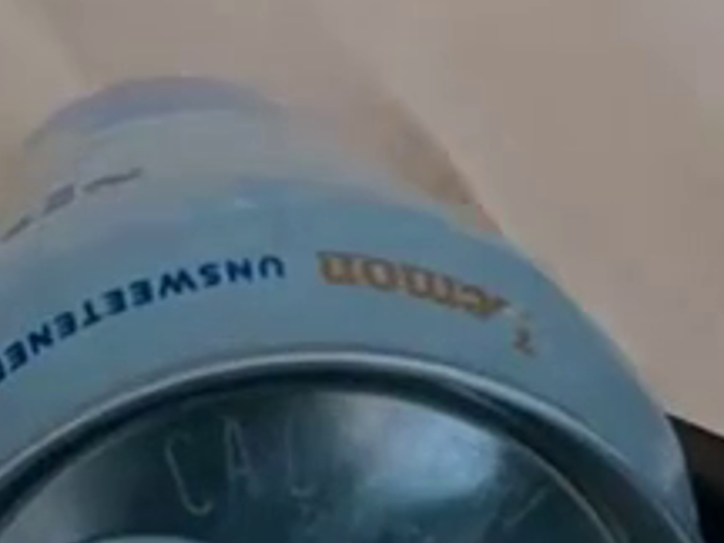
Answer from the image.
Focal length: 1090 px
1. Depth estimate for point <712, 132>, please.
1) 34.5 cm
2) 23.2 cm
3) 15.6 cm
2
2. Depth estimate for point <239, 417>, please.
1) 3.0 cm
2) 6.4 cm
2
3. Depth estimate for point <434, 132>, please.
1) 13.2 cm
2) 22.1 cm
2
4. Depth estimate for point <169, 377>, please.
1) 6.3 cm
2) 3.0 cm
1
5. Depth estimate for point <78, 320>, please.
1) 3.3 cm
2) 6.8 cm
2
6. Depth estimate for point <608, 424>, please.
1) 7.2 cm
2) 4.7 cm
1
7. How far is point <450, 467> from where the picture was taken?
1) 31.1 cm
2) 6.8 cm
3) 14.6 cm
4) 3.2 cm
2
